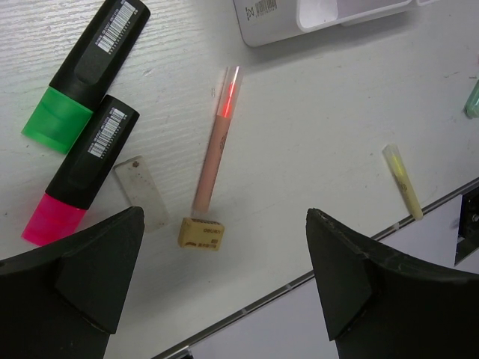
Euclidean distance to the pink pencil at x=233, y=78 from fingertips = 116 mm.
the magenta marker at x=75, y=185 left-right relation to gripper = Left.
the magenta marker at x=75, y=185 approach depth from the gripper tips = 31 mm.
